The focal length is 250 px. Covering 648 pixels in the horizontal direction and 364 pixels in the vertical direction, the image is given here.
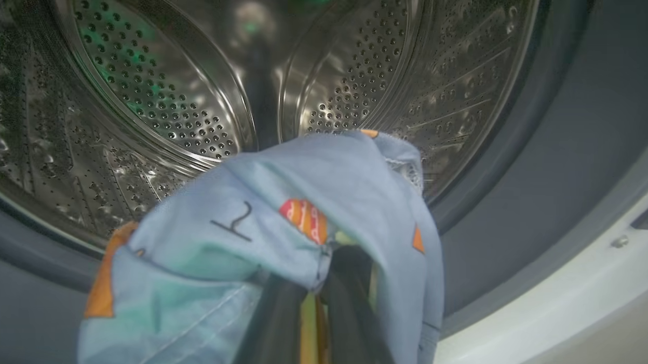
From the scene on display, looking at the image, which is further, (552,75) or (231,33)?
(231,33)

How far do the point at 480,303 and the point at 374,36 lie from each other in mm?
385

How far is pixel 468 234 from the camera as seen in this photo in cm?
16.3

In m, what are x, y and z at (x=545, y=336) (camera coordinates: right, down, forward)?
(0.171, 0.119, 0.183)

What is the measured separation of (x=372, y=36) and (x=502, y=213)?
34.4cm

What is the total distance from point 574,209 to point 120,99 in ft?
1.688

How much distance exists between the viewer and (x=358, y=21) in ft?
1.234

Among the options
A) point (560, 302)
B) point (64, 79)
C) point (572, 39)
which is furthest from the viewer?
point (64, 79)

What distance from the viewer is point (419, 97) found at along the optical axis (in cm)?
40.0

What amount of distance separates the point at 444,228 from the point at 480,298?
0.050 m

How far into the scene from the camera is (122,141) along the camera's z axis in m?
0.368

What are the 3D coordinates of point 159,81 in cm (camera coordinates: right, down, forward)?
(-24.3, -14.9, 37.2)

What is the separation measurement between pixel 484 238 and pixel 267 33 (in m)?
0.362

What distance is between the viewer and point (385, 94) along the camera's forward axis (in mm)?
443

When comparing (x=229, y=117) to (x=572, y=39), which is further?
(x=229, y=117)

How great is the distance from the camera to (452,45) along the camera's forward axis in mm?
340

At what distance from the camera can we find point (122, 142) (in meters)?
0.368

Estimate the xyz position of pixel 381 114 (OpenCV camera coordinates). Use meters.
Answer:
(0.101, -0.118, 0.456)

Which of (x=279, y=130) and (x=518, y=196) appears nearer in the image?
(x=518, y=196)

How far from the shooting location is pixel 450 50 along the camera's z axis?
34.5 centimetres

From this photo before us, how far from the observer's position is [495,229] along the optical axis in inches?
5.88

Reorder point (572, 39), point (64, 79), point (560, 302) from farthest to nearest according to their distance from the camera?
point (64, 79), point (560, 302), point (572, 39)

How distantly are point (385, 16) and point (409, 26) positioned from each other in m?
0.040
